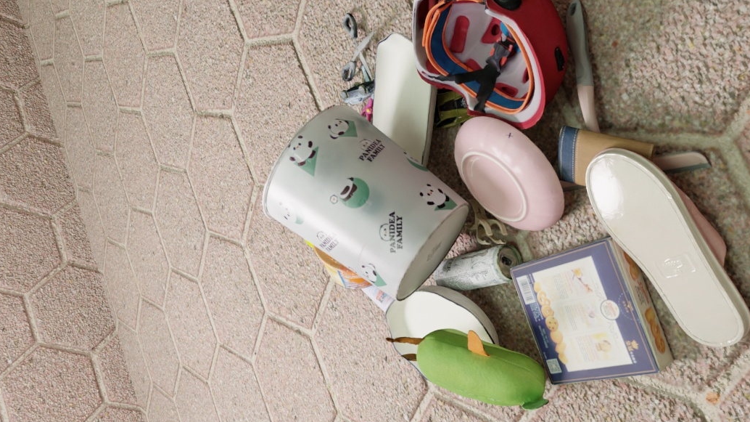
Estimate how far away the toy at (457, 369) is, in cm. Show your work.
Endpoints: (386, 338), (539, 407)
True size ≈ 25.4 cm
Size in the image = √((539 - 386)² + (407 - 338)²) = 168 px
Focal length ≈ 670 px
Distance from the camera = focal length × true size / size in the image = 670 × 25.4 / 168 = 101.3 cm
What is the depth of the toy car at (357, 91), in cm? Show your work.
Endpoints: (341, 99), (374, 83)
True size ≈ 6.5 cm
Size in the image = √((374 - 341)² + (99 - 83)²) = 37 px
Distance from the camera = focal length × true size / size in the image = 670 × 6.5 / 37 = 117.7 cm
